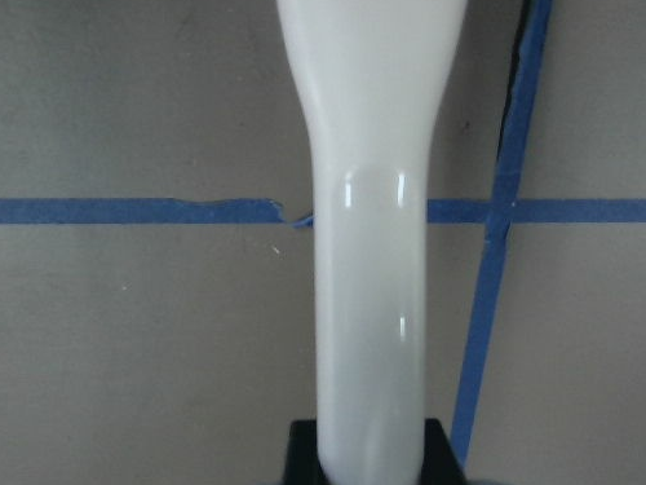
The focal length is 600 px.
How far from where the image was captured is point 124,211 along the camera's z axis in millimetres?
219

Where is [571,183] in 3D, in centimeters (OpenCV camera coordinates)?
(9.3, -2.2, 22.3)

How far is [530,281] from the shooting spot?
0.242 m

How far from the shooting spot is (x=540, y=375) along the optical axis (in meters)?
0.265

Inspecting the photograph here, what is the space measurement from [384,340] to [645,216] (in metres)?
0.159

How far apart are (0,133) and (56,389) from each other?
4.39 inches

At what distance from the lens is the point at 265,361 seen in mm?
253

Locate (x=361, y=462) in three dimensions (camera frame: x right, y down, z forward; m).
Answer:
(0.008, 0.047, 0.127)

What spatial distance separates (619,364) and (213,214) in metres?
0.188

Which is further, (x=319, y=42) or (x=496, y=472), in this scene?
(x=496, y=472)

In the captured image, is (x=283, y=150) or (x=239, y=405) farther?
(x=239, y=405)

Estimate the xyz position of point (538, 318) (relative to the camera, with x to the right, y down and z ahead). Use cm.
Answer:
(9.0, 3.2, 25.1)

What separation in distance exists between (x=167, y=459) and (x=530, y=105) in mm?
217

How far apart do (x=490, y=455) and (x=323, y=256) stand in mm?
206

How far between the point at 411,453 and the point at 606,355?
168mm

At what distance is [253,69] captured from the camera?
0.652 feet

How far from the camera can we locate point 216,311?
0.790 ft

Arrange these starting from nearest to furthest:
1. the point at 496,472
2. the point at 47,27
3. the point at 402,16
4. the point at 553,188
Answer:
the point at 402,16 < the point at 47,27 < the point at 553,188 < the point at 496,472

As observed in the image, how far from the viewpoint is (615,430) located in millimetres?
283

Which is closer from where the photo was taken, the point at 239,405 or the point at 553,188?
the point at 553,188

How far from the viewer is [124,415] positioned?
262 mm

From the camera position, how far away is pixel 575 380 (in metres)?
0.267

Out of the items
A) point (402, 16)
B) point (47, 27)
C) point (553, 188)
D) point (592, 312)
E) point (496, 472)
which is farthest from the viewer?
point (496, 472)
